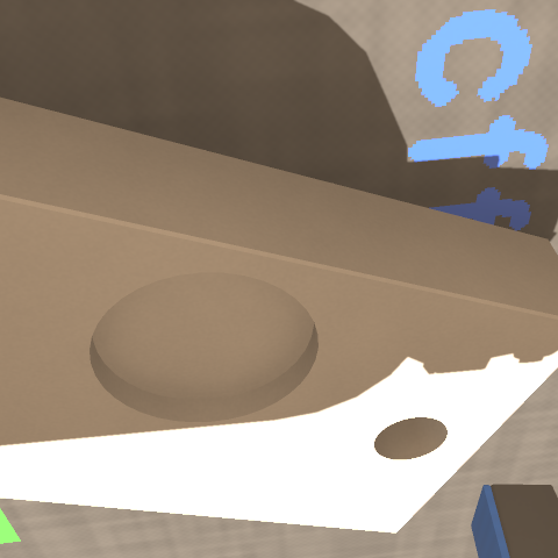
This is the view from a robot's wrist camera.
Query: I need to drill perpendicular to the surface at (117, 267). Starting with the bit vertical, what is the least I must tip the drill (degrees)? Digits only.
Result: 0
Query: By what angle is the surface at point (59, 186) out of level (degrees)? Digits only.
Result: 90
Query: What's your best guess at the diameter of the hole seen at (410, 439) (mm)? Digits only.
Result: 16
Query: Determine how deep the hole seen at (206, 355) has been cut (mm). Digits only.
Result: 5
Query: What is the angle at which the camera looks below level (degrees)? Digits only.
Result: 46
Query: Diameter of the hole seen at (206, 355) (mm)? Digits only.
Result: 40
